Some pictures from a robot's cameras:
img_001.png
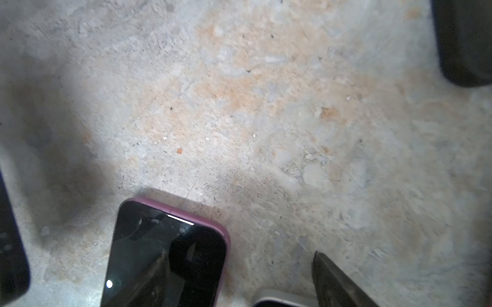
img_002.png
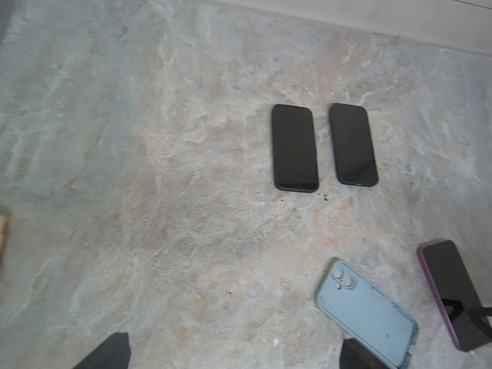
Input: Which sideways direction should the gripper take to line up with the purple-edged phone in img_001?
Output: left
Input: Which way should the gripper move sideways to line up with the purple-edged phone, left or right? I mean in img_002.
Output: right
